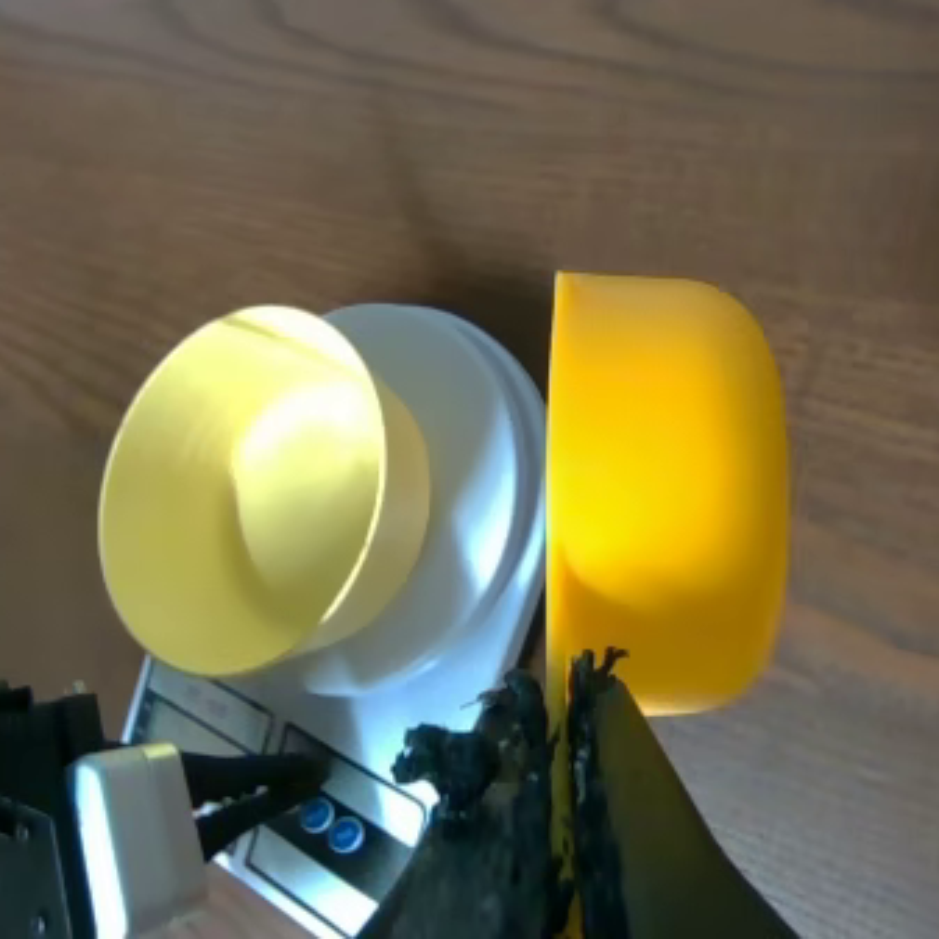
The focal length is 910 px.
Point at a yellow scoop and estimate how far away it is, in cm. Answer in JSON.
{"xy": [667, 427], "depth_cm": 11.0}
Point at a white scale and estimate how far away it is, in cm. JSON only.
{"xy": [332, 703], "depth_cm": 32.0}
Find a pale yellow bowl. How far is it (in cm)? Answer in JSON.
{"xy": [266, 483], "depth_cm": 33.3}
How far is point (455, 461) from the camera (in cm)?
30.0
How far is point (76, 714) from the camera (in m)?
0.213
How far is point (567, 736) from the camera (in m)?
0.085
